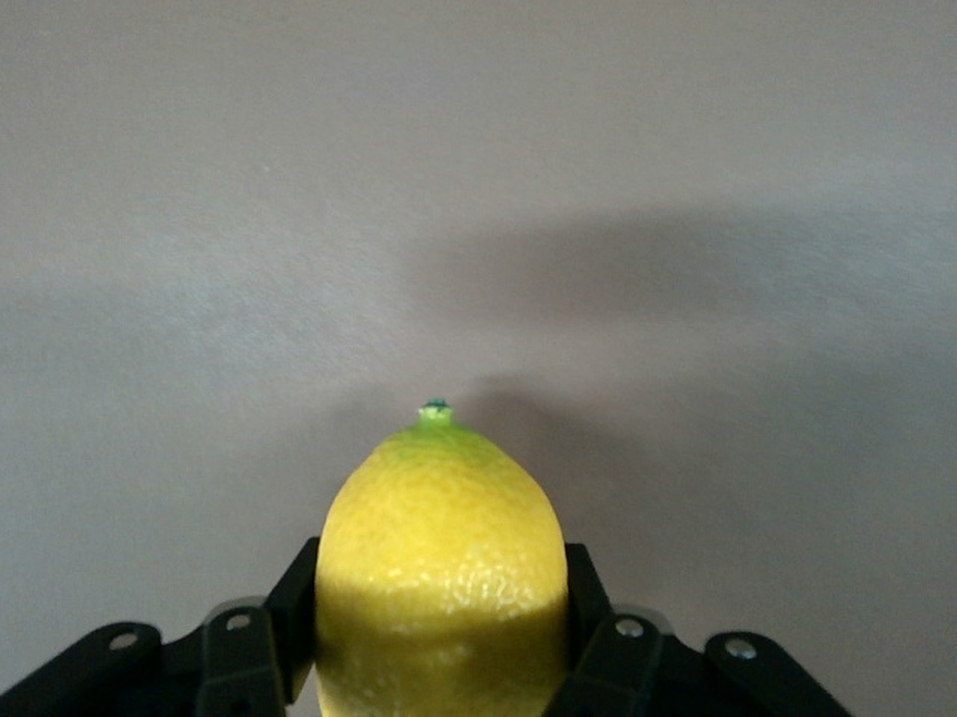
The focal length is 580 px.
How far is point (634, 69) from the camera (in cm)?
16.4
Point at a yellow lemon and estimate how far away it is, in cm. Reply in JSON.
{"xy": [443, 571], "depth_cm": 11.2}
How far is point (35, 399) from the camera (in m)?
0.18
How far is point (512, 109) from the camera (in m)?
0.17
